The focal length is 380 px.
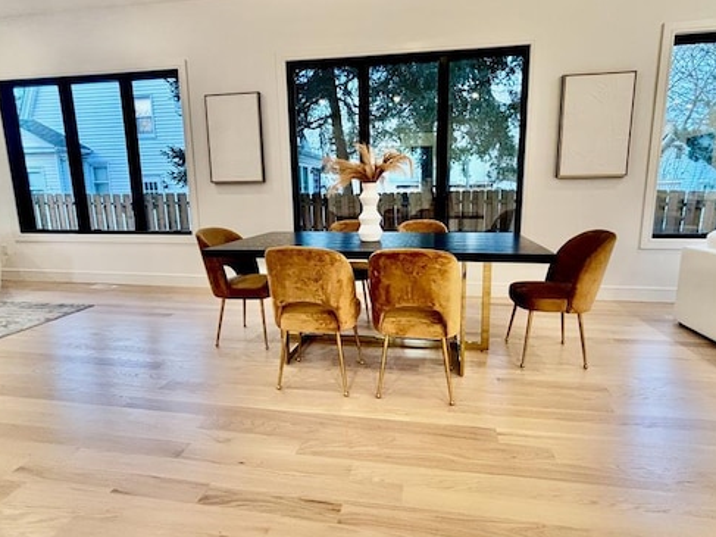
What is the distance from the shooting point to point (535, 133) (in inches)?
140

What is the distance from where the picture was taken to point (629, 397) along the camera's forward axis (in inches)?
80.4

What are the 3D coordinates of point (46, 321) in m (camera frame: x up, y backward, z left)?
(-0.46, -3.50, 2.74)

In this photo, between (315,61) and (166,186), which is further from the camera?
(166,186)

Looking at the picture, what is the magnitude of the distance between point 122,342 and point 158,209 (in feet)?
6.96

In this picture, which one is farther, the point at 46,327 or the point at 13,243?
the point at 13,243

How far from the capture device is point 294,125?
406cm

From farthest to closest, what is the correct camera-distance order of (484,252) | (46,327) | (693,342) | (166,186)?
(166,186) > (46,327) > (693,342) > (484,252)

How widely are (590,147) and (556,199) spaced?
1.75 feet

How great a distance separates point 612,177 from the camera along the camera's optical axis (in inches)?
137

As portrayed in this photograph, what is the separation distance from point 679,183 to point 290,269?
381 cm

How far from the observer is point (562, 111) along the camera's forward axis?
342 centimetres

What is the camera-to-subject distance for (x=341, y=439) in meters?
1.79

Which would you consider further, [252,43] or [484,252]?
[252,43]

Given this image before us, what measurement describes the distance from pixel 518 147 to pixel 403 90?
128 centimetres

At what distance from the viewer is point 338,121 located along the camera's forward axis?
158 inches

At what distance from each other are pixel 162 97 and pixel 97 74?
0.78 metres

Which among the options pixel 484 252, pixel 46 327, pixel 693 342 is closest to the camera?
pixel 484 252

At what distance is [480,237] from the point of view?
8.73ft

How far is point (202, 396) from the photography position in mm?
2191

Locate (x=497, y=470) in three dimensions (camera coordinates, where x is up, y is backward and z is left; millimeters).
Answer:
(-810, -1553, -569)

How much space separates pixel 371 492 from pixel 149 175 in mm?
4416

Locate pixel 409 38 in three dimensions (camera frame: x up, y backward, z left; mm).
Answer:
(2218, -3593, -505)
